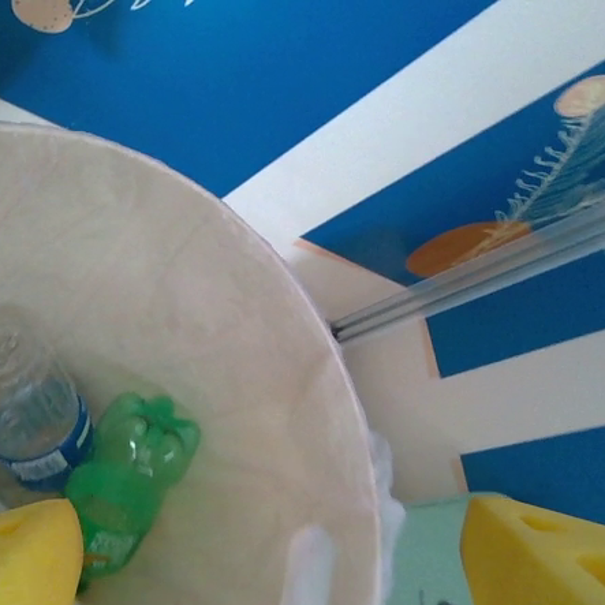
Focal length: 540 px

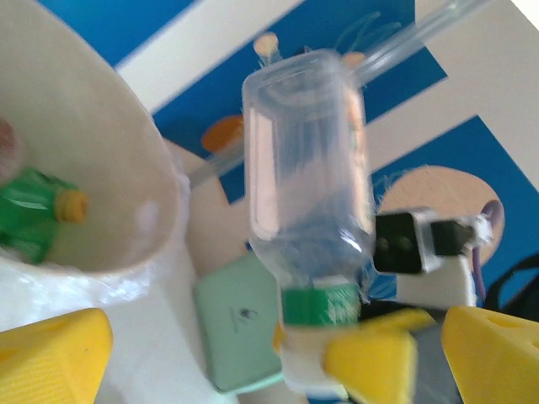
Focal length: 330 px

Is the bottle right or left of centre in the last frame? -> left
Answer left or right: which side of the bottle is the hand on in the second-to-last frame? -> right
